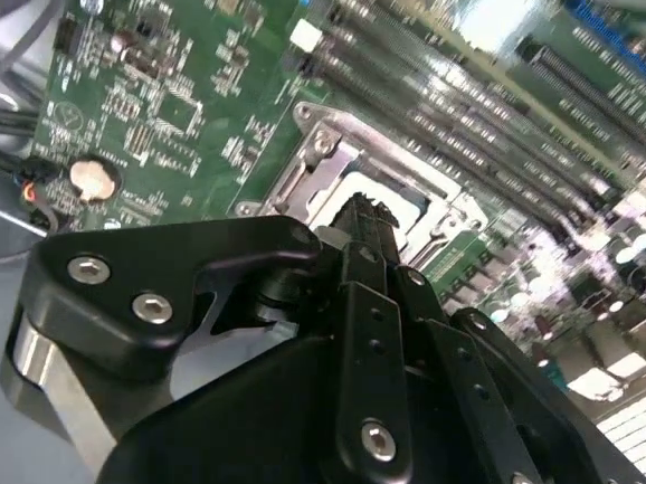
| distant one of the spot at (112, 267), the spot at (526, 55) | The spot at (526, 55). |
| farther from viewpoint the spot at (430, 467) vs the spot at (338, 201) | The spot at (338, 201). |
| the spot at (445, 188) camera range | 196 mm. |
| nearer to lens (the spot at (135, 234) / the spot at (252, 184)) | The spot at (135, 234). |
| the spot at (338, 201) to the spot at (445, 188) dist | 48 mm. |
